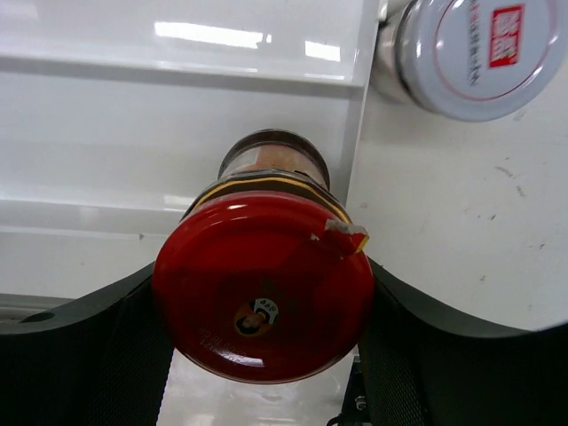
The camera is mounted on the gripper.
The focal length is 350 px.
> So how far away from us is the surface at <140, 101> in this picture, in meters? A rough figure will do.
0.22 meters
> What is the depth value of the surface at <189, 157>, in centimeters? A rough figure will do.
24 centimeters
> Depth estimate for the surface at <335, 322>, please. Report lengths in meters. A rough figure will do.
0.11 meters
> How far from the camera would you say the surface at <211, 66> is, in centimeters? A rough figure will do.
21 centimeters
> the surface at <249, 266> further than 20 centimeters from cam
No
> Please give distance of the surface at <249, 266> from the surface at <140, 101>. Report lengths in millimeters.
171 millimeters
